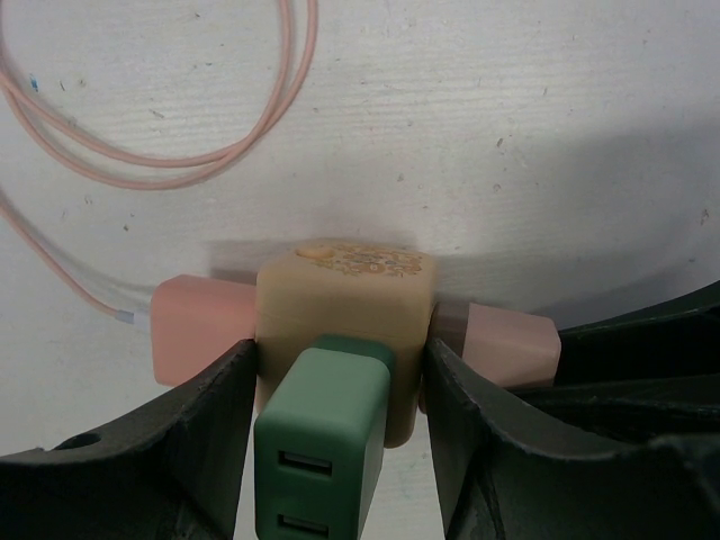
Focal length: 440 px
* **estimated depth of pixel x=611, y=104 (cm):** 18.2
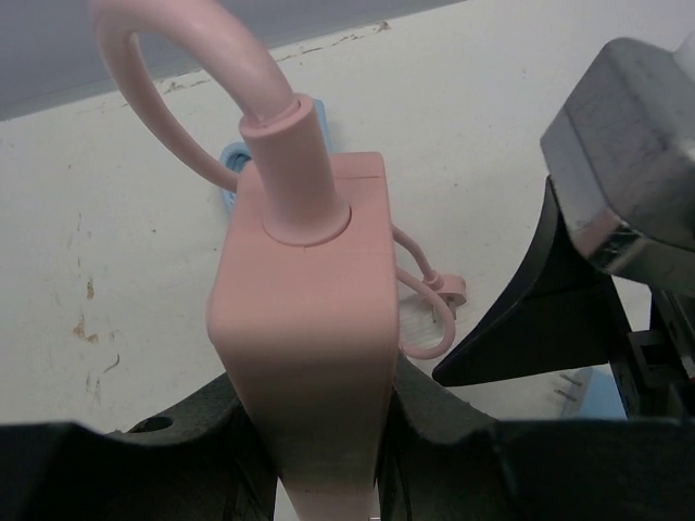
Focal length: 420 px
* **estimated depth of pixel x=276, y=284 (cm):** 6.6
